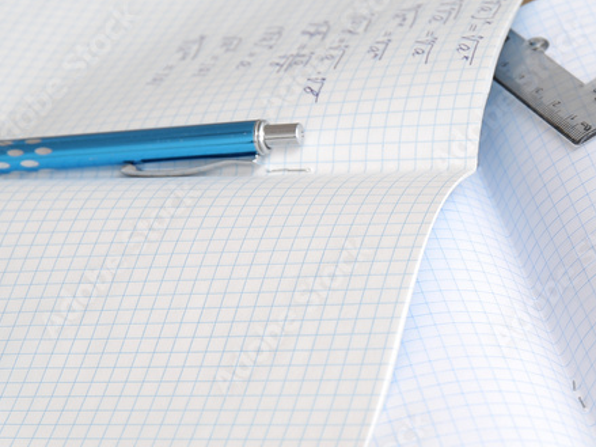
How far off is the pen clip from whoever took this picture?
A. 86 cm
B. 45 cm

B

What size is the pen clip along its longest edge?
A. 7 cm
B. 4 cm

B

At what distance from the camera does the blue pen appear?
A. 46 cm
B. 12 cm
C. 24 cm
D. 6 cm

A

